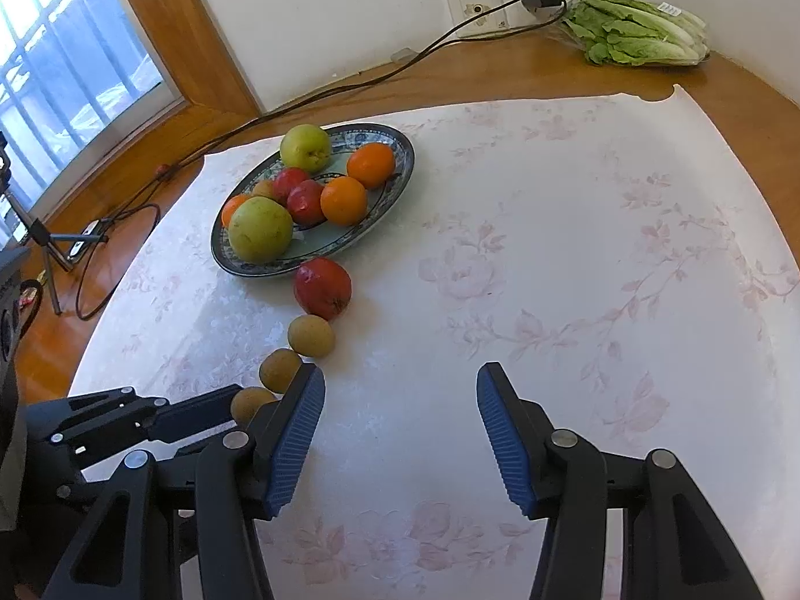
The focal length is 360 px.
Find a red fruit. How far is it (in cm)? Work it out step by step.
Location: (320, 283)
Edges: (300, 266), (343, 309)
Size in pixels = √((343 − 300)² + (309 − 266)²) = 61 px
True size ≈ 3.4 cm
Distance = focal length × true size / size in pixels = 360 × 3.4 / 61 = 20.1 cm
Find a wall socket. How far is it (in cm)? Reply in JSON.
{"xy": [467, 0], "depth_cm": 41.5}
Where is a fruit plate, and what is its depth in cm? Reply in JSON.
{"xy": [310, 247], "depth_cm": 23.7}
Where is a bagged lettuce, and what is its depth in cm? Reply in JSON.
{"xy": [614, 28], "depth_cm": 30.0}
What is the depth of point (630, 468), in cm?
6.6
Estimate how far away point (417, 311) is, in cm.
19.0
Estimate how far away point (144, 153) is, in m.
0.46
